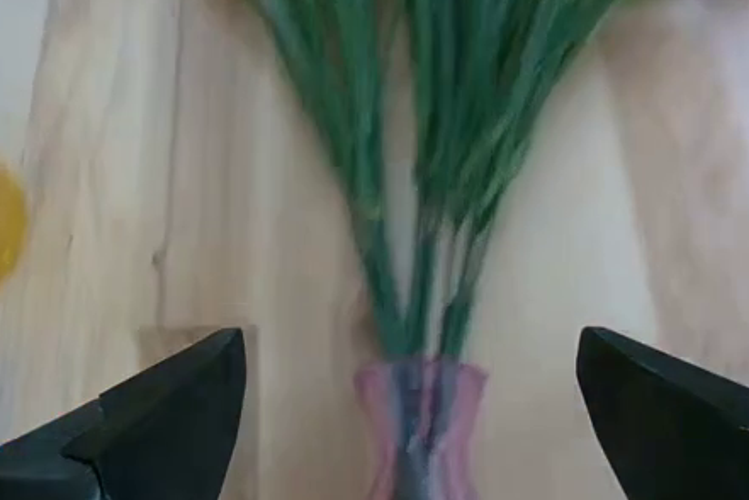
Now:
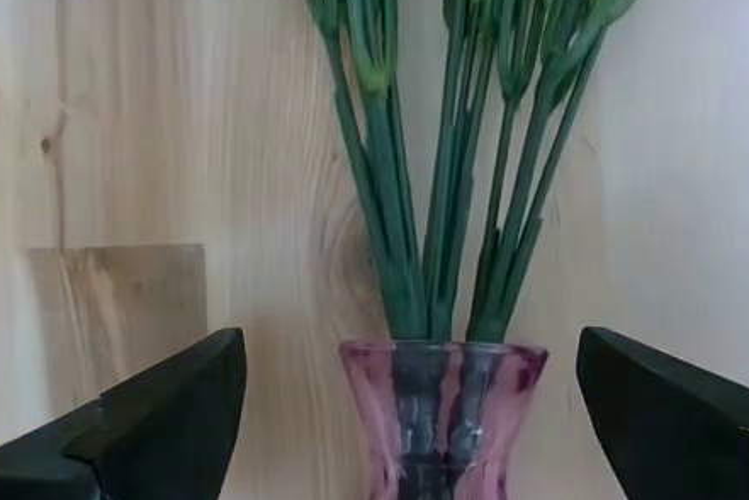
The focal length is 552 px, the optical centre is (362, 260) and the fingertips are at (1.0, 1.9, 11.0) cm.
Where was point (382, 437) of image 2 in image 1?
[383, 428]
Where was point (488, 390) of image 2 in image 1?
[454, 392]
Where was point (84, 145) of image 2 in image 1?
[180, 259]
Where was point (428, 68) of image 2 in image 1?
[404, 216]
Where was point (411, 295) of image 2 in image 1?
[398, 338]
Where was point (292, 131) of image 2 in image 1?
[319, 256]
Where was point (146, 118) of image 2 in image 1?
[223, 243]
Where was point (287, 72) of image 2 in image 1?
[316, 220]
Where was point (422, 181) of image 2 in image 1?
[403, 279]
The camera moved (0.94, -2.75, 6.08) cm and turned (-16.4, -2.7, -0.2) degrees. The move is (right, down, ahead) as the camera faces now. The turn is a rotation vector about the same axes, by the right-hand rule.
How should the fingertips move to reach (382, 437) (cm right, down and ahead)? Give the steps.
In image 1: (383, 428)
Lens distortion: small
With the camera's turn undone = (383, 428) rotated by (16.4, 2.7, 0.2) degrees = (408, 265)
Shift in y = 265 - 437 = -172 px
Pixels from centre = 265 - 260 = 5 px
Depth = (focal length * move down - pixels from centre * move ahead) / shift = (552 * (-2.75) - 5 * 6.08) / (-172) = (-1518 - 30.4) / (-172) = -1548.4 / (-172) = 9.0 cm
Right of the camera = (x - centre x) * depth / focal length = (382 - 362) * 9.0 / 552 = 0.3 cm
Down from the camera = (y - centre y) * depth / focal length = (437 - 260) * 9.0 / 552 = 2.9 cm
Offset = (right, down, depth) - fingertips = (0.3, 2.9, 9.0) - (1.0, 1.9, 11.0) = (-0.7, 1.0, -2.0) cm
Between the fingers? yes
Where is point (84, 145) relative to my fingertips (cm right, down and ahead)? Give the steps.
In image 1: (180, 259)
Lens distortion: small
With the camera's turn undone = (180, 259) rotated by (16.4, 2.7, 0.2) degrees = (202, 97)
Shift in x = 202 - 84 = 118 px
Pixels from centre = 202 - 362 = -160 px
Depth = (focal length * move right - pixels from centre * move ahead) / shift = (552 * 0.94 - (-160) * 6.08) / 118 = (518.88 - (-972.8)) / 118 = 1491.68 / 118 = 12.6 cm
Right of the camera = (x - centre x) * depth / focal length = (84 - 362) * 12.6 / 552 = -6.3 cm
Down from the camera = (y - centre y) * depth / focal length = (145 - 260) * 12.6 / 552 = -2.6 cm
Offset = (right, down, depth) - fingertips = (-6.3, -2.6, 12.6) - (1.0, 1.9, 11.0) = (-7.3, -4.5, 1.6) cm
Between the fingers? no
